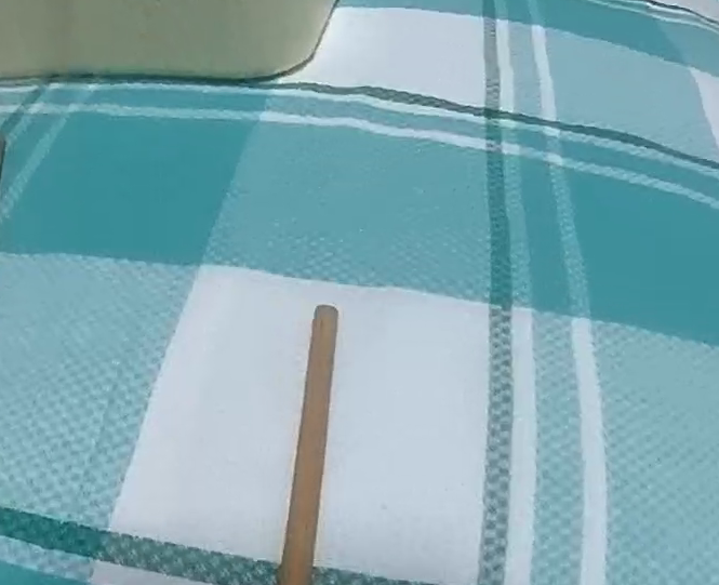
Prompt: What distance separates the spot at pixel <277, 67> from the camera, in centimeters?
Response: The depth is 23.6 centimeters.

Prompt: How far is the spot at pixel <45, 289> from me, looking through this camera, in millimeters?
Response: It's 163 millimeters away.

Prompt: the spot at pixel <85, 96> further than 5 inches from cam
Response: Yes.

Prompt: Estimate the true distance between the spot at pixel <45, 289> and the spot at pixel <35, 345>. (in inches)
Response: ~0.7 inches

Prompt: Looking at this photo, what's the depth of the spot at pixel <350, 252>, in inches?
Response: The spot at pixel <350, 252> sits about 7.0 inches away.

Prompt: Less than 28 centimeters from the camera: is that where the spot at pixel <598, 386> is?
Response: Yes.

